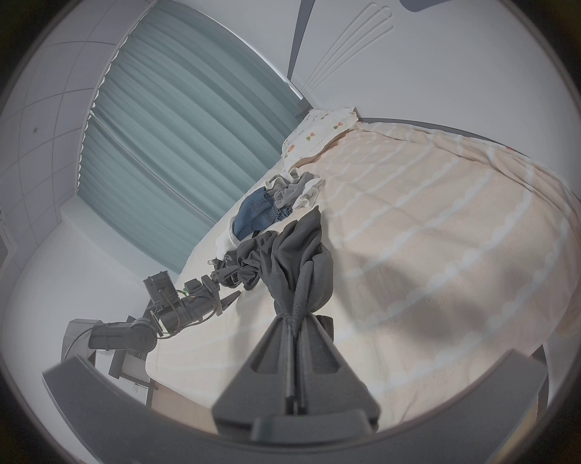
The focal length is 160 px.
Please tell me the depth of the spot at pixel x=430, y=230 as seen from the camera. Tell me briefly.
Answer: The spot at pixel x=430, y=230 sits 173 mm from the camera.
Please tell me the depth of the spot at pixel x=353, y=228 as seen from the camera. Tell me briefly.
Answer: The spot at pixel x=353, y=228 sits 283 mm from the camera.
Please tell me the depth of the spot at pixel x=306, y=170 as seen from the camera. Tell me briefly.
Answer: The spot at pixel x=306, y=170 sits 601 mm from the camera.
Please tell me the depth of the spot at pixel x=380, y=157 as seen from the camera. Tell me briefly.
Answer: The spot at pixel x=380, y=157 sits 348 mm from the camera.
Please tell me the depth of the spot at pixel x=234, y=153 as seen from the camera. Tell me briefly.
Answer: The spot at pixel x=234, y=153 sits 1483 mm from the camera.
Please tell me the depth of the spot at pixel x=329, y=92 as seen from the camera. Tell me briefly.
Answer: The spot at pixel x=329, y=92 sits 555 mm from the camera.
